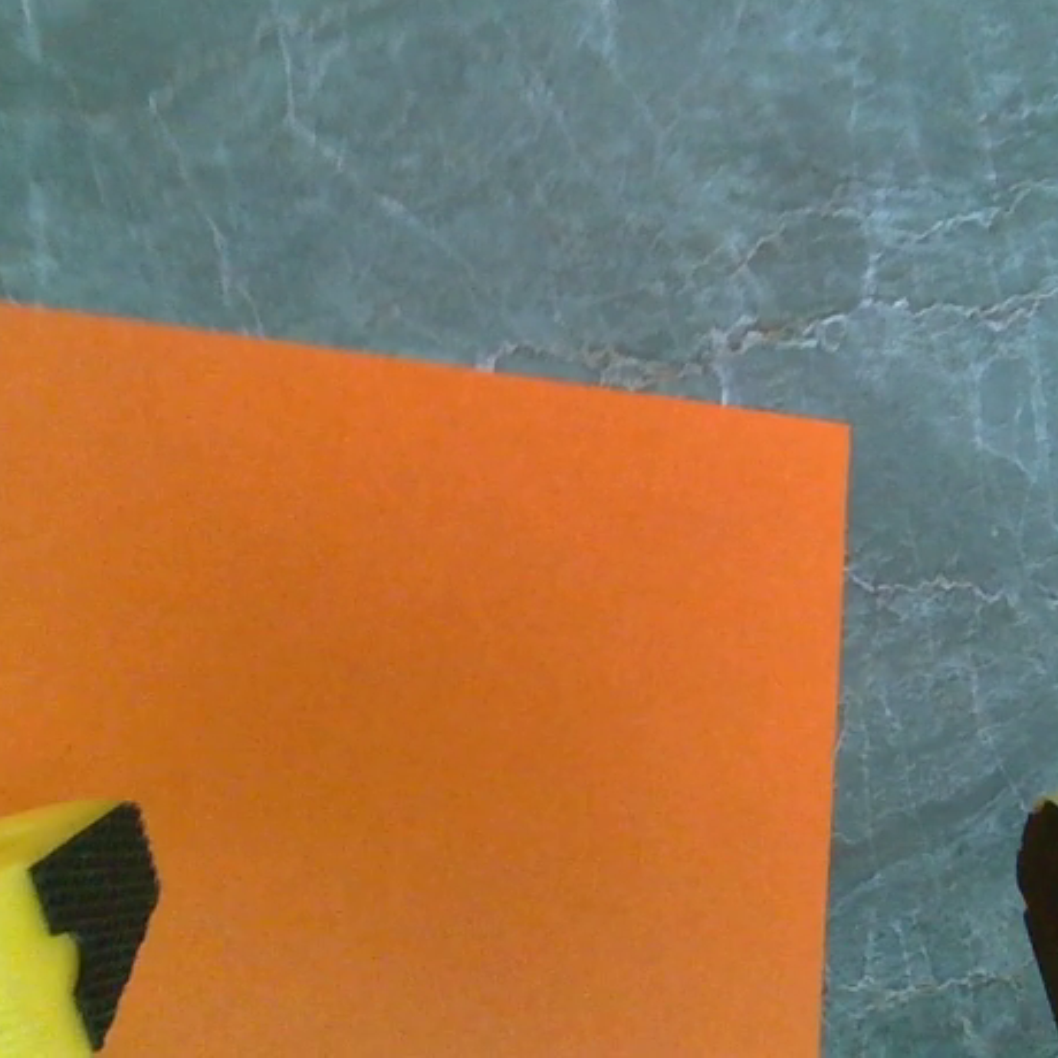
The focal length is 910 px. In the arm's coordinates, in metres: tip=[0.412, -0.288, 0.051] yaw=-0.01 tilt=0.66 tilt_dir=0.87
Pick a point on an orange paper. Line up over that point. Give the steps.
Orange paper: at (447, 661)
Where the gripper would land: (462, 769)
Offset right in the picture ≈ -0.002 m
Offset up in the picture ≈ 0.015 m
Picture right, in the arm's axes = (cos(yaw), sin(yaw)) = (cos(-0.01), sin(-0.01)) = (1.000, -0.010)
Picture up, in the arm's axes = (-sin(yaw), cos(yaw)) = (0.010, 1.000)
Move = offset right × picture right + offset up × picture up = -0.002 × (1.000, -0.010) + 0.015 × (0.010, 1.000) = (-0.002, 0.015) m
New position = tip + move = (0.412, -0.288) + (-0.002, 0.015) = (0.410, -0.273) m
Length of the move = √((-0.002)² + 0.015²) = 0.015 m
Lined up to begin with (within 0.02 m)? 0.015 < 0.02, so yes
